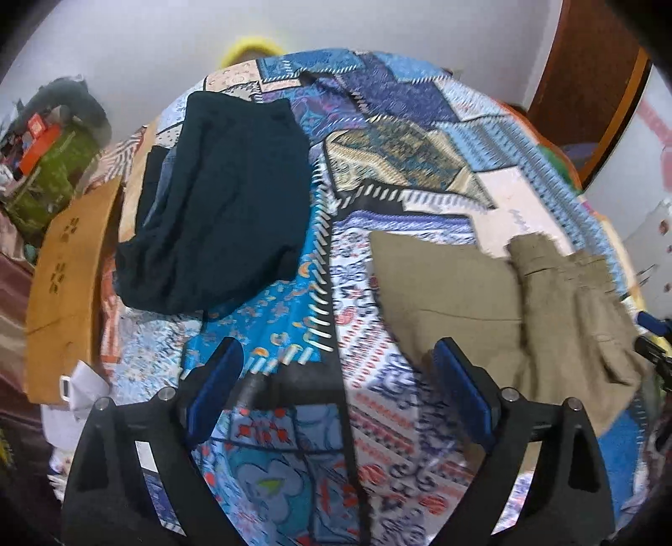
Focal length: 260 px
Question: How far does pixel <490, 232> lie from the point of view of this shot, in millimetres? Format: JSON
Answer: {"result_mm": 271}

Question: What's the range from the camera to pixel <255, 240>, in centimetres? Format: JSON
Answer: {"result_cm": 25.4}

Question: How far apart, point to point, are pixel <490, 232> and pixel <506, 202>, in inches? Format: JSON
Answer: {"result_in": 3.5}

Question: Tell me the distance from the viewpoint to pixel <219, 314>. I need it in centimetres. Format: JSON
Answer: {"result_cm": 28.8}

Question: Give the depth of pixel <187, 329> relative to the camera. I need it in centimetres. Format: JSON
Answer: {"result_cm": 26.5}

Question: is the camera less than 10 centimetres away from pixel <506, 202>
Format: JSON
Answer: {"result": false}

